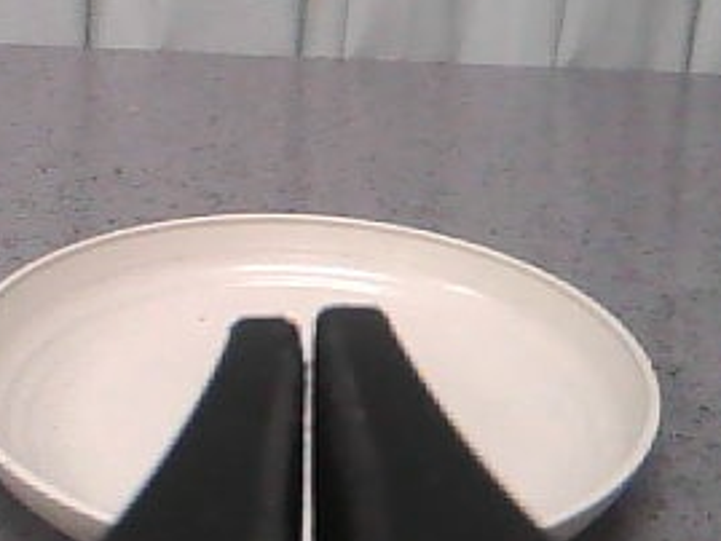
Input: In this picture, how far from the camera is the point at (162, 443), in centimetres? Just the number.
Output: 37.5
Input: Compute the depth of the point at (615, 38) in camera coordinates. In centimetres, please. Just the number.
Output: 81.0
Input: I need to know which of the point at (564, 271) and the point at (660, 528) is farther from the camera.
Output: point at (564, 271)
